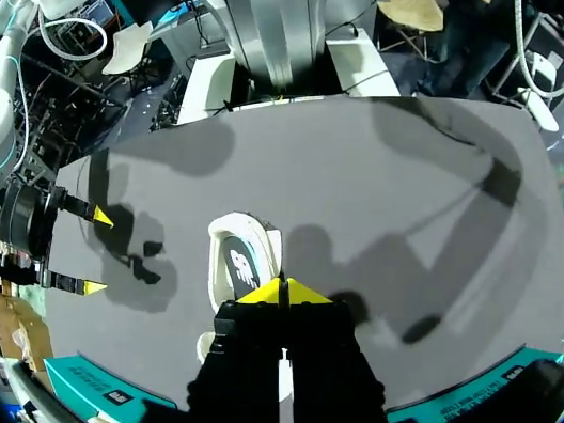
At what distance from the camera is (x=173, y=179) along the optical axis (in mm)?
423

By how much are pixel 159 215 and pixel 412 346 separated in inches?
20.43

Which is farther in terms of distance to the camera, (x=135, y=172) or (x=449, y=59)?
(x=449, y=59)

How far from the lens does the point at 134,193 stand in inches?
17.08

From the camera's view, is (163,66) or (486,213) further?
(163,66)

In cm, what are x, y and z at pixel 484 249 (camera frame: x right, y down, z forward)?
(37.1, 7.9, 28.9)

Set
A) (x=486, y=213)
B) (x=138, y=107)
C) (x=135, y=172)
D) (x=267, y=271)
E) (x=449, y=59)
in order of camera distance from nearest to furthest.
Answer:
(x=267, y=271) → (x=486, y=213) → (x=135, y=172) → (x=449, y=59) → (x=138, y=107)

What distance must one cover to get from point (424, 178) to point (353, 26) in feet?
2.849

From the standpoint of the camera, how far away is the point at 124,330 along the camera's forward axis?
0.352m

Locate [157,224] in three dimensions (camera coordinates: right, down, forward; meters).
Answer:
(-0.248, 0.029, 0.402)

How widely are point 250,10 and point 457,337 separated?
0.871 meters

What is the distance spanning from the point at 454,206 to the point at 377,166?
167 mm

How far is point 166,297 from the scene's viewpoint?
361 millimetres

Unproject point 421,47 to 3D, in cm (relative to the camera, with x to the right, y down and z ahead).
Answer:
(116.2, -136.9, 125.3)

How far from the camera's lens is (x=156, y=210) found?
1.349 feet

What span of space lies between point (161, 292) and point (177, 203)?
174mm

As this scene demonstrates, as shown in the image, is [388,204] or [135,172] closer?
[388,204]

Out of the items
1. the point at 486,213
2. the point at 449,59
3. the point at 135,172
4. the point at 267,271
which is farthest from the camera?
the point at 449,59

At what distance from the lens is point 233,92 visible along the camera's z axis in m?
0.766

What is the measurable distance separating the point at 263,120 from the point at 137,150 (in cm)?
33.1

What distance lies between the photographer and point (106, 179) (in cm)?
46.5

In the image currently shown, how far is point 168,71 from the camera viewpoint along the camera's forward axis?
167.0cm

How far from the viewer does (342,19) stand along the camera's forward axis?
0.730 m
